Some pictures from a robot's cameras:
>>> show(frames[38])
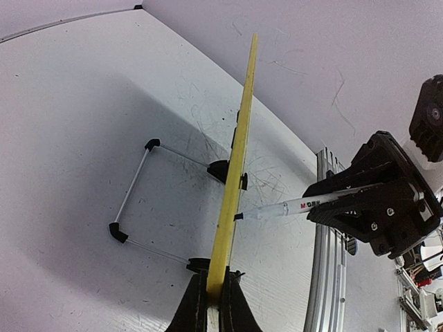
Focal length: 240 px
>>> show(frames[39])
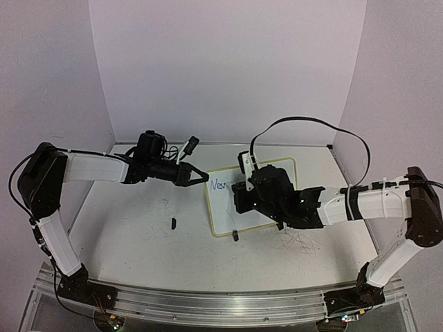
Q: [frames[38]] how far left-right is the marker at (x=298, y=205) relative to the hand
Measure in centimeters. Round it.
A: Right: 5 cm
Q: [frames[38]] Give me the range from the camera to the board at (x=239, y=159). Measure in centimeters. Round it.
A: 11 cm
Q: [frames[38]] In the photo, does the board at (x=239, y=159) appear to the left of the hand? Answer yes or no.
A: No
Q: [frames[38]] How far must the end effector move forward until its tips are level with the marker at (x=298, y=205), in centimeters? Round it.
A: 6 cm
